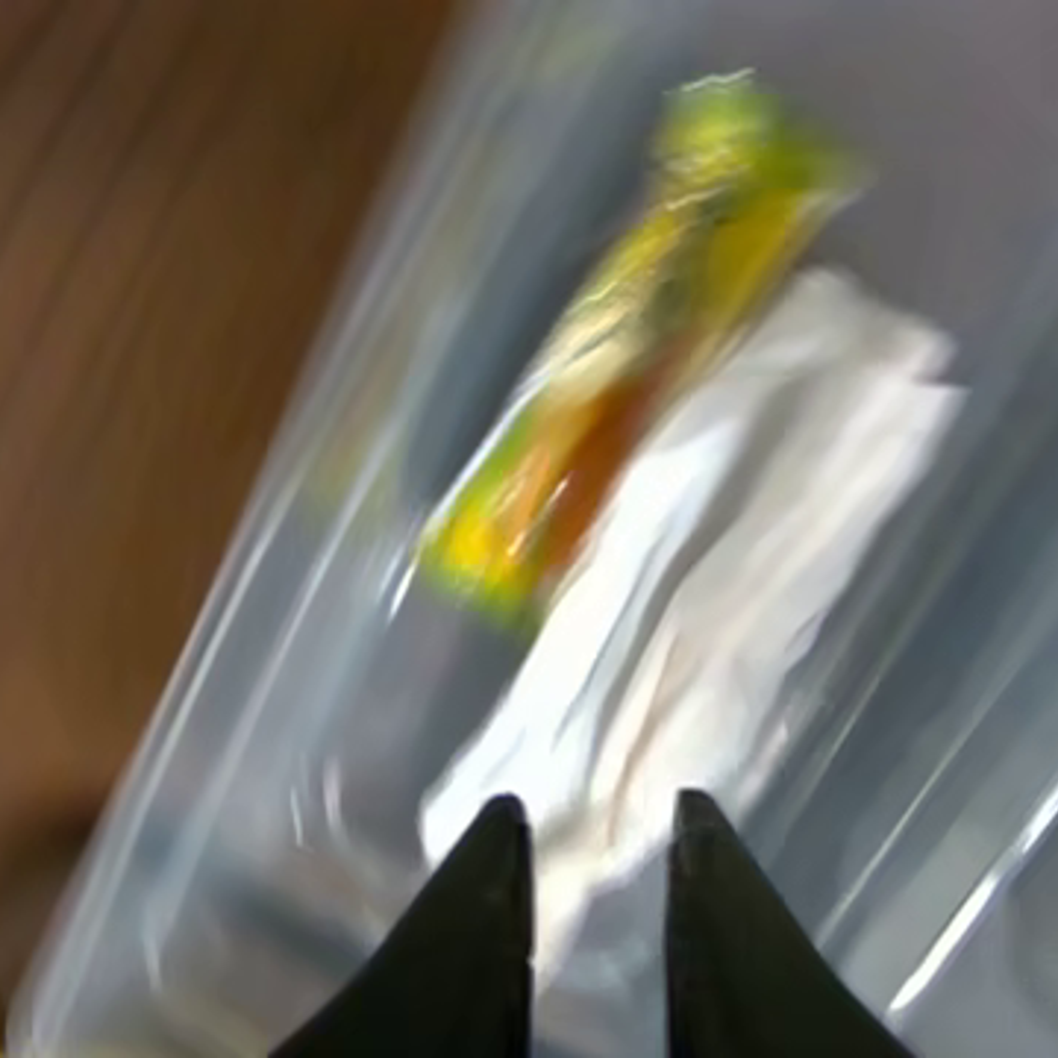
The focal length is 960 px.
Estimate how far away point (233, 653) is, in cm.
26.4
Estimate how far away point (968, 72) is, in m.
0.217
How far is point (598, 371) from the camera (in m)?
0.215
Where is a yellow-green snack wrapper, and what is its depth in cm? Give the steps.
Location: (750, 186)
Endpoints: (440, 576), (782, 116)
Size in the image = √((782 - 440)² + (576 - 116)²) = 573 px
True size ≈ 13.5 cm
Depth = focal length · true size / size in the image = 960 · 13.5 / 573 = 22.6 cm
